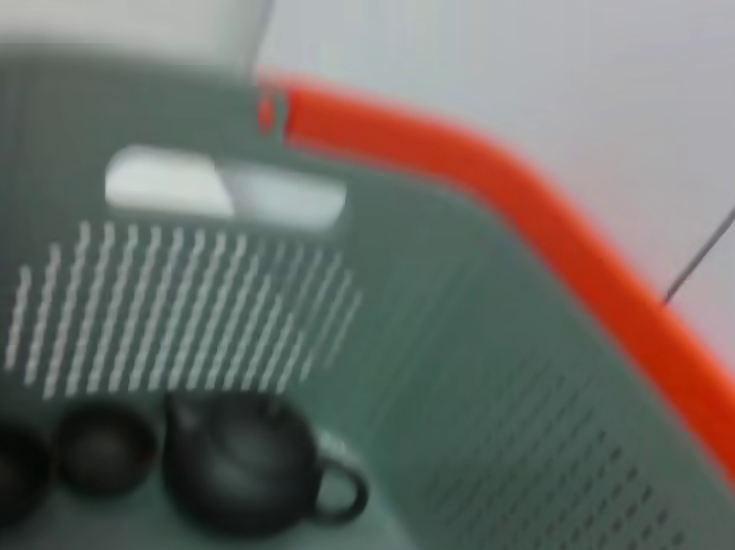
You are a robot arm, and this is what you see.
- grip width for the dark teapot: 6.8 centimeters
